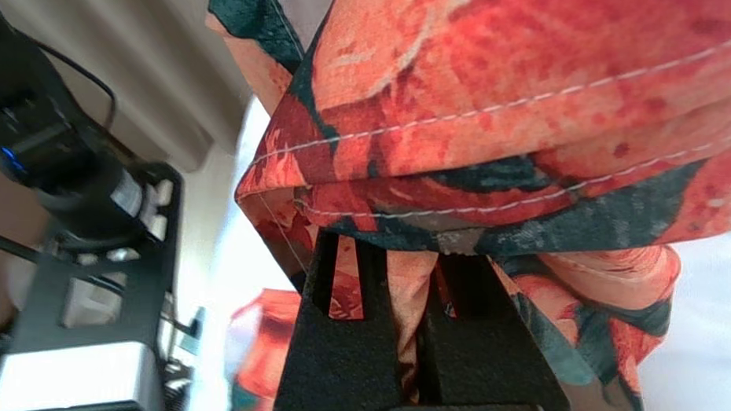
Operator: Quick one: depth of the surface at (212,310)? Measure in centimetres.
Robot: 51.0cm
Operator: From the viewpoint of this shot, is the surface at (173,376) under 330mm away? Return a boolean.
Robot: false
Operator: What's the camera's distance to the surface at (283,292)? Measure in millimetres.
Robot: 451mm
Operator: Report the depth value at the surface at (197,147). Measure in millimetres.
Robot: 1553mm
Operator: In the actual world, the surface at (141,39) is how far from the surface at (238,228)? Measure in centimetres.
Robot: 88.5cm
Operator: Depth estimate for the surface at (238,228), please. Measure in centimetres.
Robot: 54.3cm
